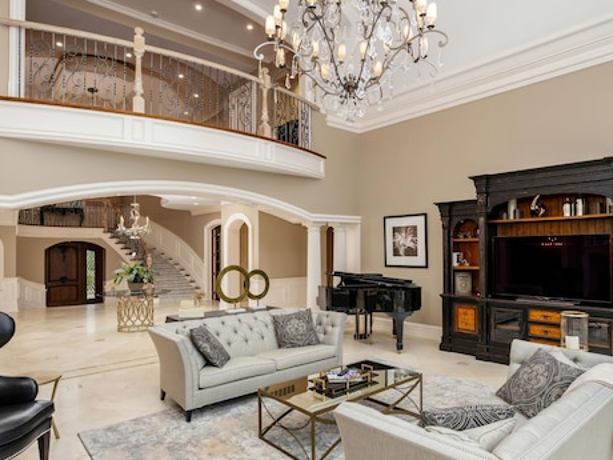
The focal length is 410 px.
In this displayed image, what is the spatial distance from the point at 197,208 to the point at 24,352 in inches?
290

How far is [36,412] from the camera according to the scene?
2693mm

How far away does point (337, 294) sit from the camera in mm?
6278

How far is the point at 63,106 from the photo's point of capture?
493 cm

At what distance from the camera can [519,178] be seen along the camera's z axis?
5434 mm

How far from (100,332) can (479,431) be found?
782 centimetres

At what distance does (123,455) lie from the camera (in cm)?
311

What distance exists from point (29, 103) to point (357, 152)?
17.9 feet

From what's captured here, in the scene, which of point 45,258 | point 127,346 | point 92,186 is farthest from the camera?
point 45,258

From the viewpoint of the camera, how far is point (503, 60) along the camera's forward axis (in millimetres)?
5996

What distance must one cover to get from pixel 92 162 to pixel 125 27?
4.90 metres

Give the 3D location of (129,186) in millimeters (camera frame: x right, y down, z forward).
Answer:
(-2363, -582, 5634)

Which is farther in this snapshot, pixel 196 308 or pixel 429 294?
pixel 429 294

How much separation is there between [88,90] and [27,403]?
379 inches

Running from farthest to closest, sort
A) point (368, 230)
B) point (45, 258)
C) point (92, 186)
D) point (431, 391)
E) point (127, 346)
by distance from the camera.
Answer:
1. point (45, 258)
2. point (368, 230)
3. point (127, 346)
4. point (92, 186)
5. point (431, 391)

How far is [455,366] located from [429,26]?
162 inches

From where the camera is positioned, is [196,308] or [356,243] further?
[356,243]

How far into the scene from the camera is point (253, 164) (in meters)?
6.30

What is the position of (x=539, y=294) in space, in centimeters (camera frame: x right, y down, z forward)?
(305, 84, 533)

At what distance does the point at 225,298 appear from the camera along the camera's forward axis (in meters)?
4.70

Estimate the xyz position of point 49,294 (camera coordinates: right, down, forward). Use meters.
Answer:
(-7.55, 1.90, 12.33)

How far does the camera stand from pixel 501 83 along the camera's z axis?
6154mm

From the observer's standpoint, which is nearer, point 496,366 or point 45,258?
point 496,366
